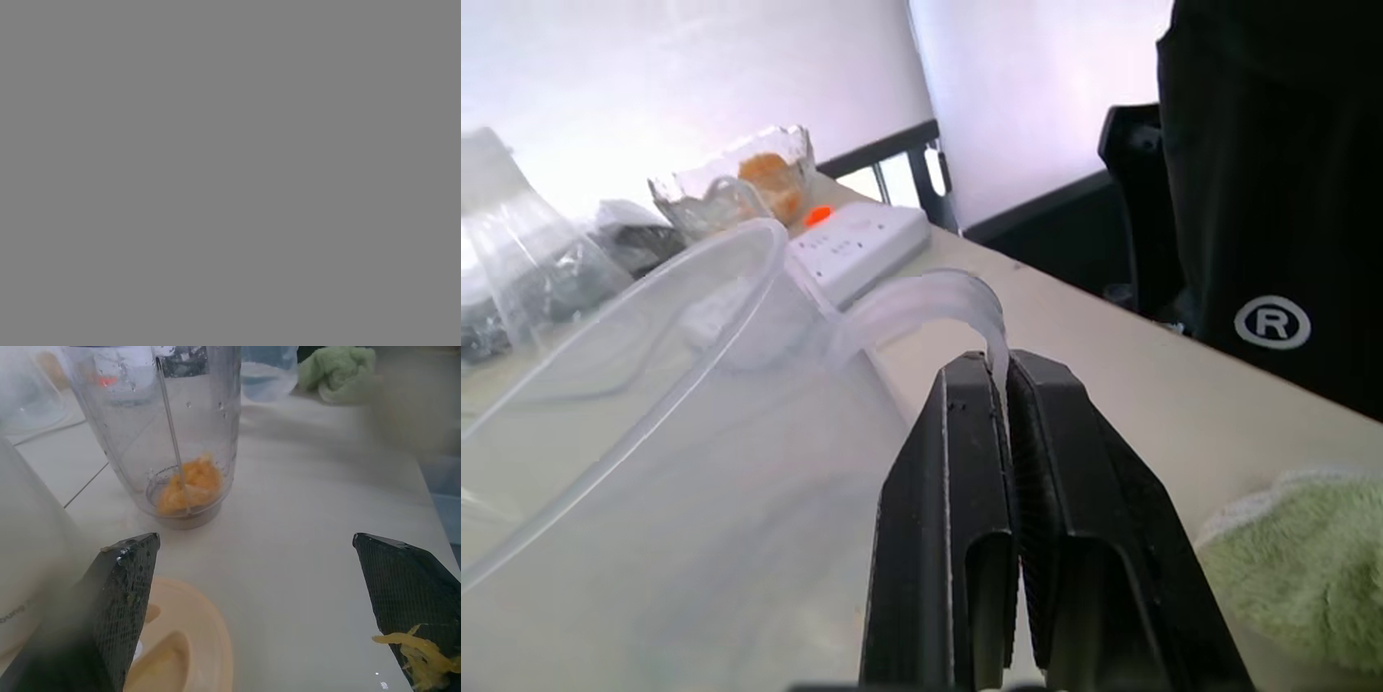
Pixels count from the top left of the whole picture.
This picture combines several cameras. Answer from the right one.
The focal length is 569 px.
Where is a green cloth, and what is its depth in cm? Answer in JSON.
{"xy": [1298, 576], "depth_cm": 14.7}
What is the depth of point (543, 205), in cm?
41.8
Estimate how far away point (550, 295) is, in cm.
42.8
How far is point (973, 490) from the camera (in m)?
0.062
